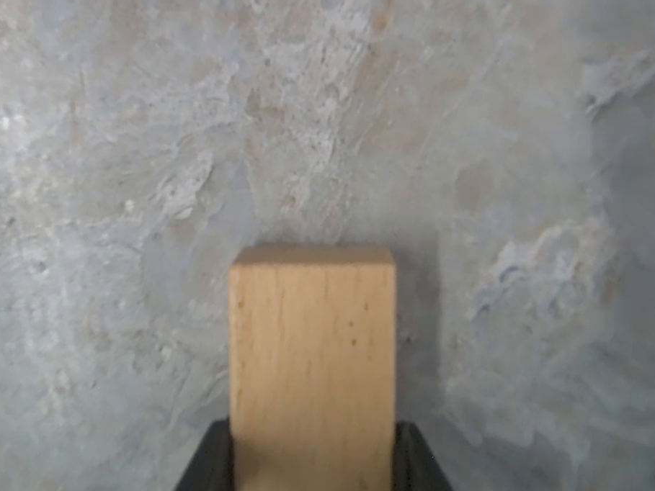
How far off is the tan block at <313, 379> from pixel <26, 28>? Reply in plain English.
Straight line: 8.7 centimeters.
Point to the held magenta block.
No held magenta block in view, so I can't say.
